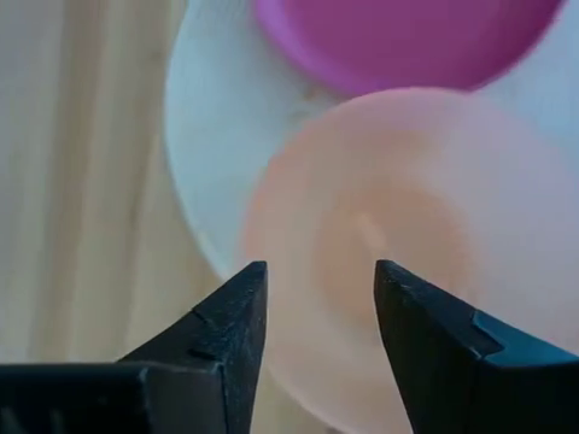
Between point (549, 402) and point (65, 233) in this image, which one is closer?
point (549, 402)

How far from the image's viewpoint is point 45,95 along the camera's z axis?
0.277 metres

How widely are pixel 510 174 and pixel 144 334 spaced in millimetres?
263

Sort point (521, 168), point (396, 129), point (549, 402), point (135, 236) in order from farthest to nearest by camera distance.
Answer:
point (135, 236)
point (521, 168)
point (396, 129)
point (549, 402)

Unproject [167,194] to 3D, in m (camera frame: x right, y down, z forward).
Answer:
(-0.083, -0.015, 0.267)

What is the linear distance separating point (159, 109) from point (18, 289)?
0.536 ft

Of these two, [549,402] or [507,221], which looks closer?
[549,402]

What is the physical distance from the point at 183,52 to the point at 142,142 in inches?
2.66

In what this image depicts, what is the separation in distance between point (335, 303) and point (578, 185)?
16.8cm

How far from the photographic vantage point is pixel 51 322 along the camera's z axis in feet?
0.898

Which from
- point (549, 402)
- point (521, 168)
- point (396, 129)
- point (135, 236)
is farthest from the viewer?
point (135, 236)

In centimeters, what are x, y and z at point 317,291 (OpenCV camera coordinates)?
(1.8, 4.8, 25.2)

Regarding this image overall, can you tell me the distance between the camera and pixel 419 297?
82 mm

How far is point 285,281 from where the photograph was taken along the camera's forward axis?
0.818 feet

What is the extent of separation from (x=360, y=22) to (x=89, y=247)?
235 mm

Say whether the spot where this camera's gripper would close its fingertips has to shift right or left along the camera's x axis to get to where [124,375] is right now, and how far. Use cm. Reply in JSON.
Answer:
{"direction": "left", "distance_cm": 2.6}

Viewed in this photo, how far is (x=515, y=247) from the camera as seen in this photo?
24.2 centimetres

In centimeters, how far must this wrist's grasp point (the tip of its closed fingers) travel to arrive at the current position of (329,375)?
13.4

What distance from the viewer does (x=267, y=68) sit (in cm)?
25.9

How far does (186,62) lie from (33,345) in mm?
226

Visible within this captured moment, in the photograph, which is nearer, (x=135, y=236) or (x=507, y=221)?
(x=507, y=221)

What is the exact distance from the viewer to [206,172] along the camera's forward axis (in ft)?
0.860

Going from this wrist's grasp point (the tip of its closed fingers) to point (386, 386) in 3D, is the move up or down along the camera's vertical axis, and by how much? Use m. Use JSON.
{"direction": "down", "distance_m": 0.082}

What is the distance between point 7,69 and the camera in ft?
0.920

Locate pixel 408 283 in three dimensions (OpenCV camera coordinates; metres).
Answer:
(0.027, 0.015, 0.089)

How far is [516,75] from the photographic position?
9.61 inches

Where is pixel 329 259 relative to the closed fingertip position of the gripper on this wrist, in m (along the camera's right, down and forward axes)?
(0.015, 0.009, 0.144)
